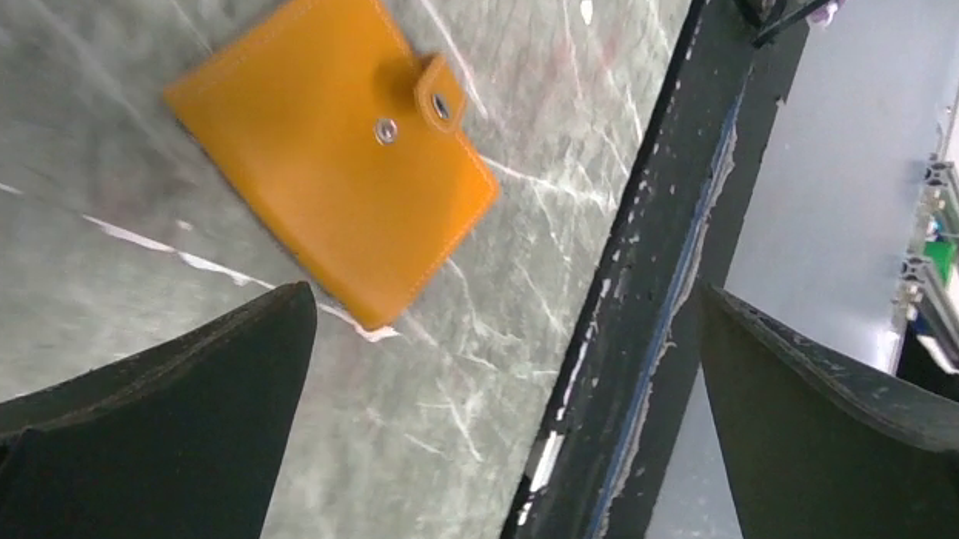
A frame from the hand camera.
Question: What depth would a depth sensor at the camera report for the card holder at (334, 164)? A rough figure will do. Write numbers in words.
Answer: Twenty-one centimetres.

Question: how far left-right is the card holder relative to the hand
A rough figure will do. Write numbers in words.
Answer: Six centimetres left.

